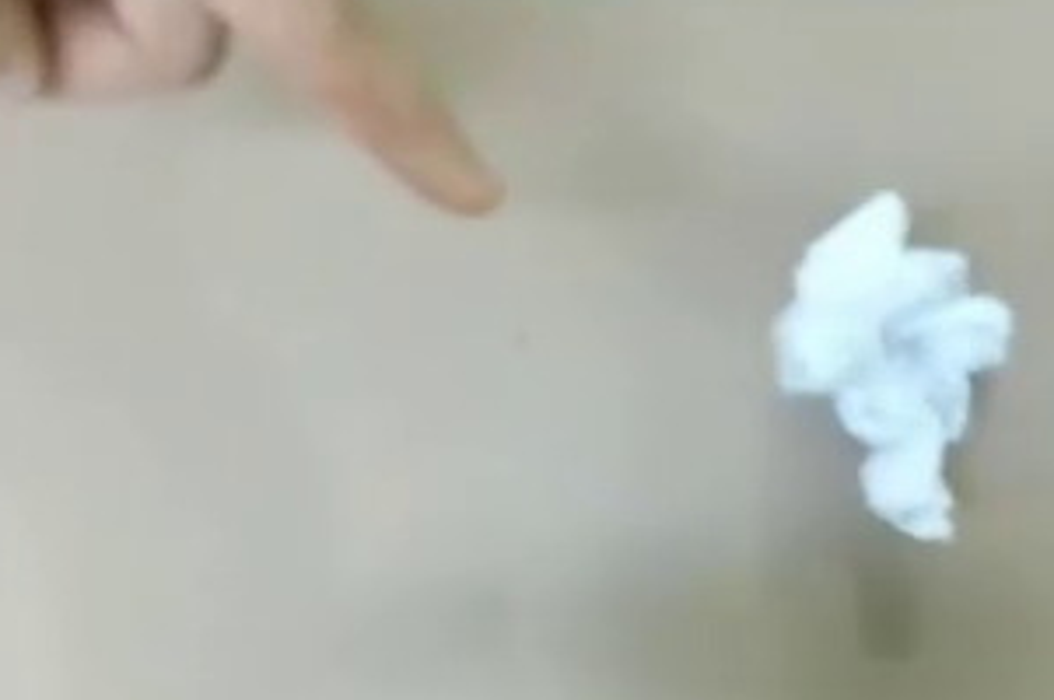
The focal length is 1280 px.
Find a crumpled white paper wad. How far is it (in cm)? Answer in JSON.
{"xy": [891, 358], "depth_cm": 27.5}
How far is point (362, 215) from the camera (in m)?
0.32
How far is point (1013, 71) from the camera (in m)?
0.29
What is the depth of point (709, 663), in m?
0.31
